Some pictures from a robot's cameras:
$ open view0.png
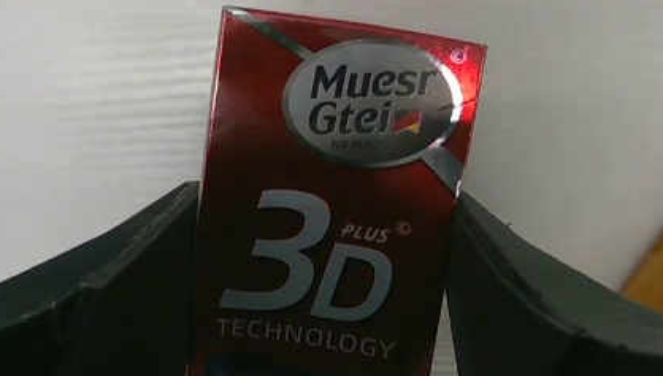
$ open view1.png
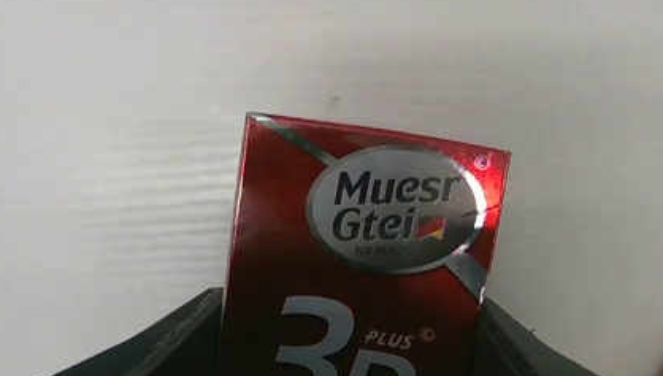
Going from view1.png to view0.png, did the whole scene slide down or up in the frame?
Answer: up
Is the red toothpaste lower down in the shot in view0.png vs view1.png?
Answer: no
